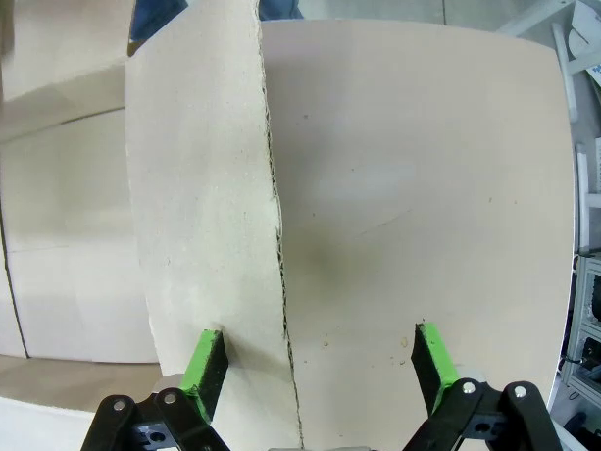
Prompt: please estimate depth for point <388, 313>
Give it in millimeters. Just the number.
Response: 315

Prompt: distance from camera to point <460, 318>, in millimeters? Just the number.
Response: 319

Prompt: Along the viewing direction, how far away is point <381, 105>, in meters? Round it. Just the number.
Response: 0.30

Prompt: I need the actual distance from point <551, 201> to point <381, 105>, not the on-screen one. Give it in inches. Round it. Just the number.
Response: 8

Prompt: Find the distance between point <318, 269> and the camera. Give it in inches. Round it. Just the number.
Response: 12

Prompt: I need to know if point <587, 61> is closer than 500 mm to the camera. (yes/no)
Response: No.

